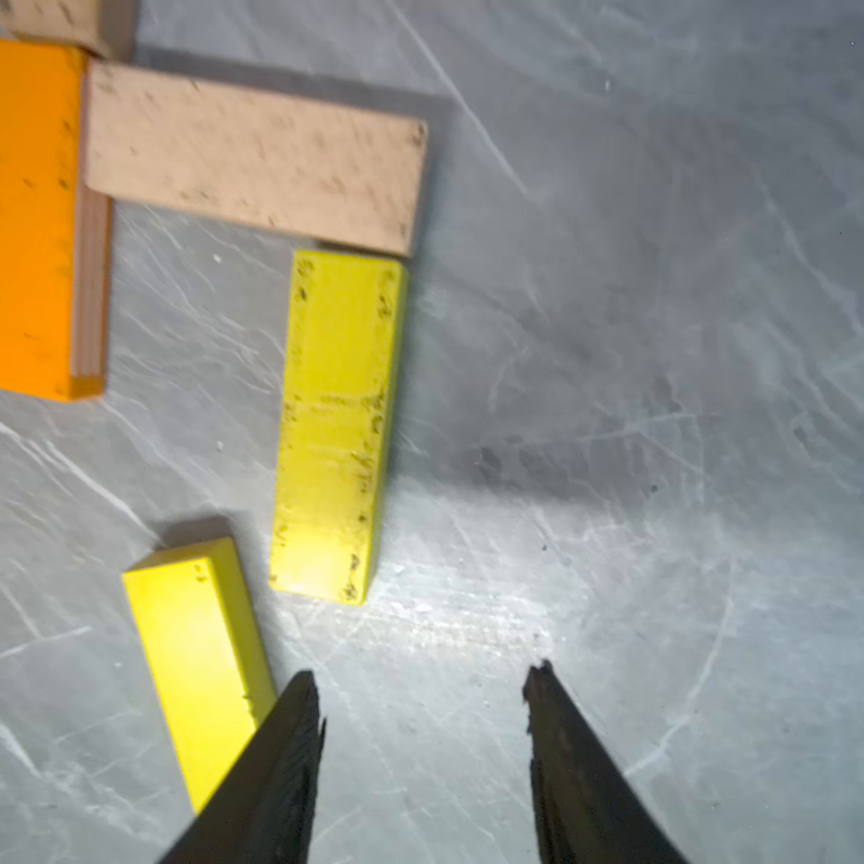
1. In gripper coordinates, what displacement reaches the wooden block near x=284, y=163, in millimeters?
Left 37 millimeters, then up 88 millimeters, then forward 73 millimeters.
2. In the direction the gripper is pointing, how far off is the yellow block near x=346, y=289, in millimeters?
63 millimeters.
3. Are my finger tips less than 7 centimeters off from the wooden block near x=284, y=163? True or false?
False.
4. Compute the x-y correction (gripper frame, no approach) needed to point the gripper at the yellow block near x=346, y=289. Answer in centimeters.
Left 2.1 centimeters, then up 6.0 centimeters.
